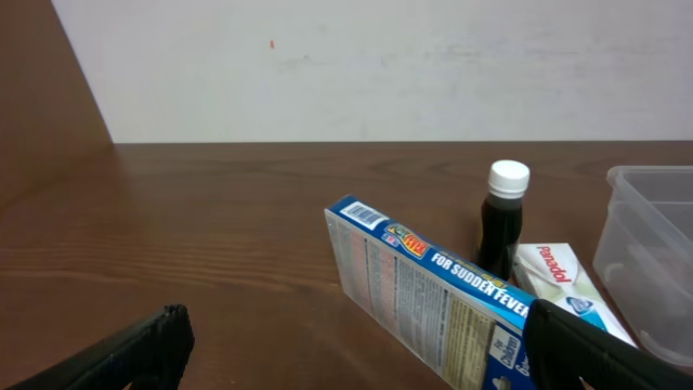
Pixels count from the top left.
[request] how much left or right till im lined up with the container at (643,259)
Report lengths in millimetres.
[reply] Right 216 millimetres.
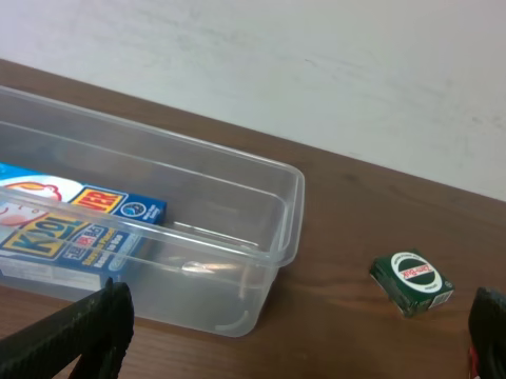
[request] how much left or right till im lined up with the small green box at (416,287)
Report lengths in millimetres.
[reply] Right 114 millimetres.
